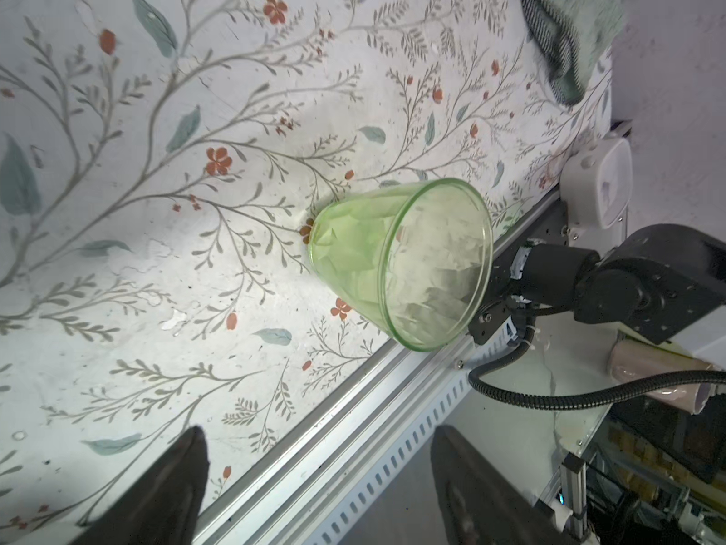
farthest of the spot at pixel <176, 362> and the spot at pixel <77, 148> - The spot at pixel <176, 362>
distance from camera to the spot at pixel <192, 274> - 17 cm
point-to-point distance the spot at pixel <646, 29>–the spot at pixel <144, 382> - 68 cm
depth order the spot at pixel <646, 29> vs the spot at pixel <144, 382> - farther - The spot at pixel <646, 29>
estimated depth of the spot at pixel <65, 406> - 14 cm
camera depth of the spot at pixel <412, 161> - 26 cm
